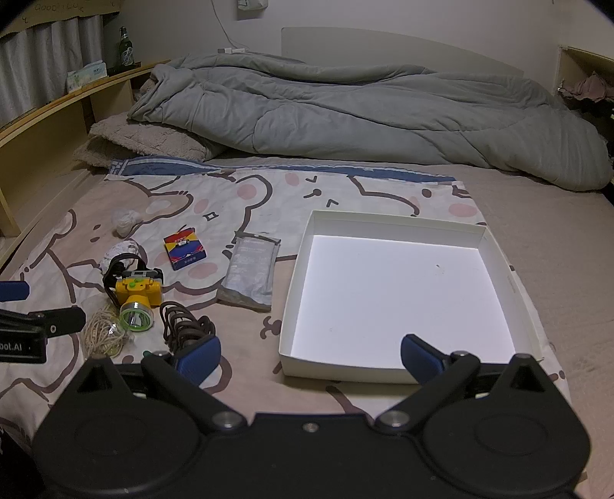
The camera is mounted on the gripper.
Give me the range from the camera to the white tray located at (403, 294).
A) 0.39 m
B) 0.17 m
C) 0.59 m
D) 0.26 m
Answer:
A
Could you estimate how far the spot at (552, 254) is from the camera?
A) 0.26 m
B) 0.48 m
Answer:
B
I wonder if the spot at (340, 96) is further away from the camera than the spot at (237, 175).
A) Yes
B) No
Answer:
A
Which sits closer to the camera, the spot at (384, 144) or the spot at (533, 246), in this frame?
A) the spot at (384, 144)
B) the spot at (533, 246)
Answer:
B
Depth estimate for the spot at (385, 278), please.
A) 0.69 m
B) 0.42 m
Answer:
B
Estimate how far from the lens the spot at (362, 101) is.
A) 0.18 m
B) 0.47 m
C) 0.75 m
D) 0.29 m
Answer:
C
